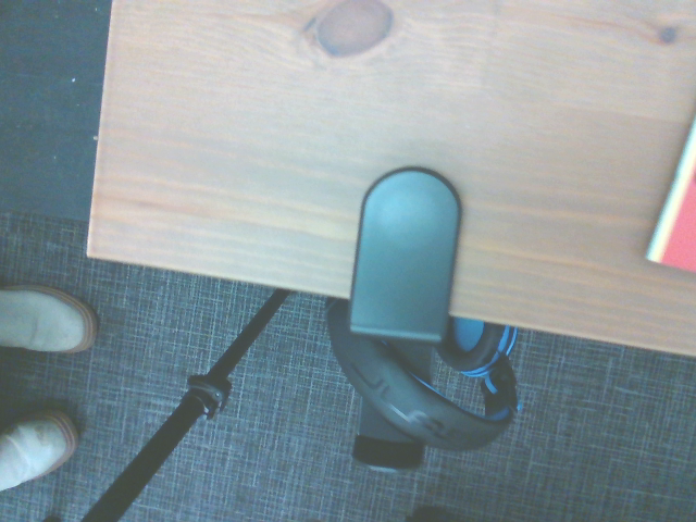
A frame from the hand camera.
In this image, the depth of the hook at (402, 253) is roughly 25.0 centimeters.
From the lens, the point at (235, 465) is about 106.5 centimeters away.
The range offset of the point at (109, 407) beyond the point at (331, 164) is 84.1 centimeters.
The point at (210, 454) appears at a camera distance of 107.0 centimeters.
